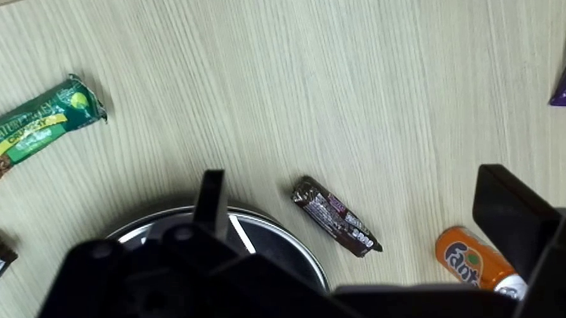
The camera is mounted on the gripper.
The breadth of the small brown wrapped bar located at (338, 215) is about 4 centimeters.
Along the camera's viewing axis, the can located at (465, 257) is 55 centimeters out.
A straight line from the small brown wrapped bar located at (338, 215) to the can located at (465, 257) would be 17 centimeters long.
